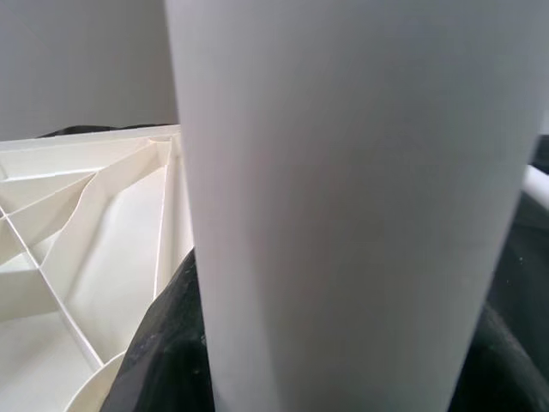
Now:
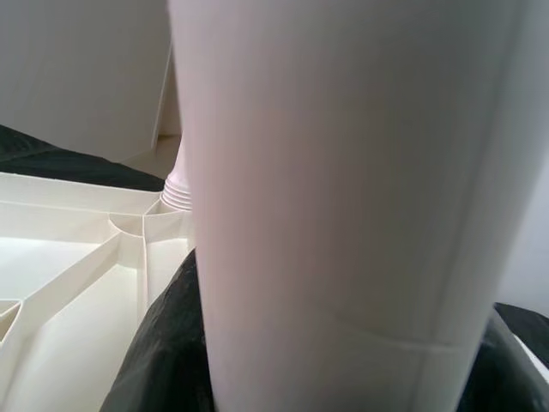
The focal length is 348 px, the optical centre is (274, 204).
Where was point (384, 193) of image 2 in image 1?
out of view
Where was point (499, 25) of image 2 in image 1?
out of view
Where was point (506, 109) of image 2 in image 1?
out of view
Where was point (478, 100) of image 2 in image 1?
out of view
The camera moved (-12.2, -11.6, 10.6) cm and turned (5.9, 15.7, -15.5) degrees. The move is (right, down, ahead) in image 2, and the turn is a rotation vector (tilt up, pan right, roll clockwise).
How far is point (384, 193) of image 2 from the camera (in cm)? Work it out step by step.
Match in image 1: out of view, so can't triangulate
Estimated depth ≈ 4.8 cm
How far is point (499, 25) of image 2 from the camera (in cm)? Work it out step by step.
Match in image 1: out of view, so can't triangulate
Estimated depth ≈ 4.2 cm
